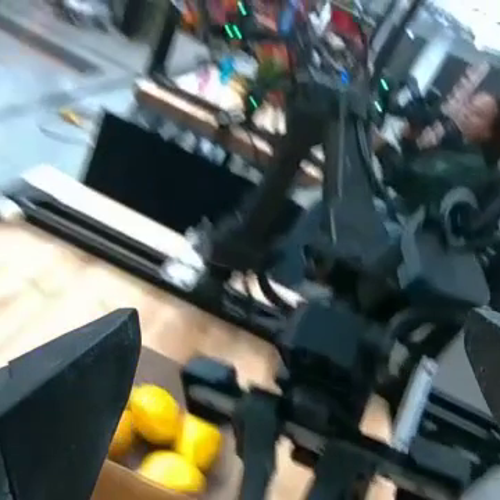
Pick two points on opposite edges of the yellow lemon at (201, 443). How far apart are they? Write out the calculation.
Physical span ≈ 4.7 cm
Endpoints: (180, 433), (217, 452)
Span in the image = √((217 − 180)² + (452 − 433)²) = 42 px
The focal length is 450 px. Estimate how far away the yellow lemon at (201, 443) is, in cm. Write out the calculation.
Depth = focal length × physical span / span in the image = 450 × 4.7 / 42 = 50.4 cm
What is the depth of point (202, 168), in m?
1.69
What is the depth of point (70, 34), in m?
4.91
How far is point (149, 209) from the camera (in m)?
1.79
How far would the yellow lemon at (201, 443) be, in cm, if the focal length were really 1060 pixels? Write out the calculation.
Depth = focal length × physical span / span in the image = 1060 × 4.7 / 42 = 118.6 cm
